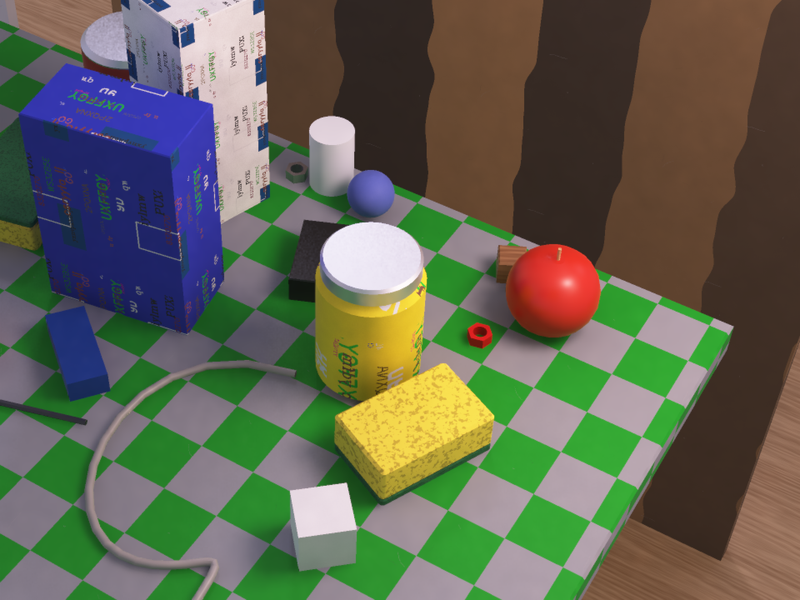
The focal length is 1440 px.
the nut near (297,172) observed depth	115 cm
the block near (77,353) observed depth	99 cm
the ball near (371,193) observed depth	110 cm
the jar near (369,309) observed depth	93 cm
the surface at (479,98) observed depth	153 cm
